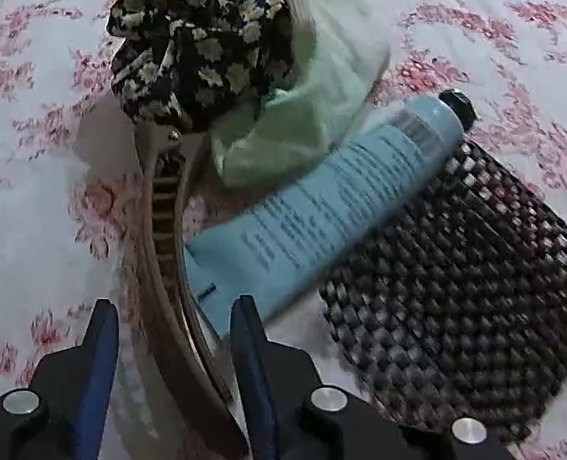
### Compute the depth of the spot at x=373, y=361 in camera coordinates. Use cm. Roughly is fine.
about 13cm

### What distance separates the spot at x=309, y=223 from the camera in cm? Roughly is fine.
about 13cm

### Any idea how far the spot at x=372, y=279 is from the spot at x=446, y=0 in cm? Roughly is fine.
about 18cm

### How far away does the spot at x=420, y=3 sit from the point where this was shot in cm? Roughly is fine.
about 23cm

